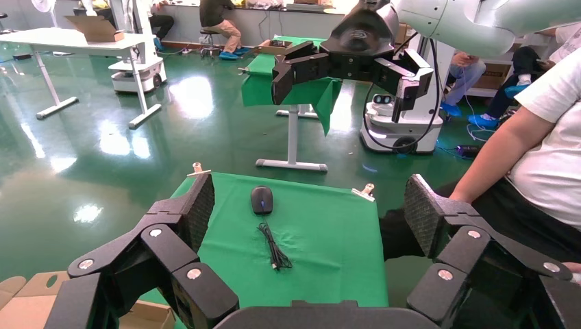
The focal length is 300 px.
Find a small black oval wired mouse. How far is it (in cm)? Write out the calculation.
Location: (262, 201)
Edges: (262, 186), (262, 214)
Size in the image = 214 − 186 = 28 px
Actual size ≈ 7.8 cm
Depth = focal length × actual size / size in the image = 300 × 7.8 / 28 = 83.6 cm
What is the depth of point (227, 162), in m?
2.433
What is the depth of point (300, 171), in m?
2.352
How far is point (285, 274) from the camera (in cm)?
65.1
